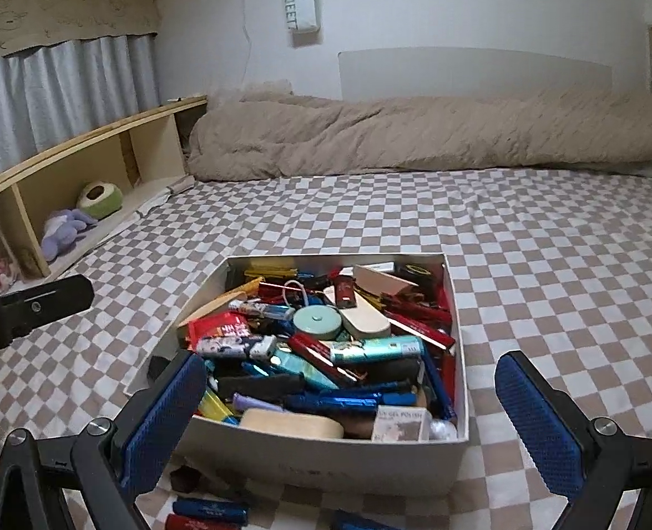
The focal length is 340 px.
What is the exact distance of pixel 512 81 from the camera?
3.397 feet

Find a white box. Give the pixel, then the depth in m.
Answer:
(327,464), 0.239 m

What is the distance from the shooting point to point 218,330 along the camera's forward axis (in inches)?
13.67

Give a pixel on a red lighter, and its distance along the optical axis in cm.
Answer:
(203,529), 23.2 cm

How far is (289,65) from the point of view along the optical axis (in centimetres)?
121.6

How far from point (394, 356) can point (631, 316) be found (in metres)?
0.405

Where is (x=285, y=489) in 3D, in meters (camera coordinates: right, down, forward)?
(-0.044, 0.220, 0.283)

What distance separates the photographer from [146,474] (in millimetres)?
66

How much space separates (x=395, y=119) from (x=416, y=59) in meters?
0.320

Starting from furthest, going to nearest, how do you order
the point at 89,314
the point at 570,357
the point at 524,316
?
the point at 89,314 > the point at 524,316 > the point at 570,357

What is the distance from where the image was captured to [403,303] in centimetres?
35.0

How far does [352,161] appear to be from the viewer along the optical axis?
1050 mm

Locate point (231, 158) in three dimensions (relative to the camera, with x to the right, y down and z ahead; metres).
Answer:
(-0.329, -0.363, 1.111)

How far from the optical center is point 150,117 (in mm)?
963

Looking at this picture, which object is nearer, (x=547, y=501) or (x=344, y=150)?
(x=547, y=501)

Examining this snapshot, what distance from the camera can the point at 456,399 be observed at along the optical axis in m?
0.262

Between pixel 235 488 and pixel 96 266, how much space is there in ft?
2.215

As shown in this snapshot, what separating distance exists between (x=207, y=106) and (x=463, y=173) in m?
1.055

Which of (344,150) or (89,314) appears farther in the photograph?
(344,150)
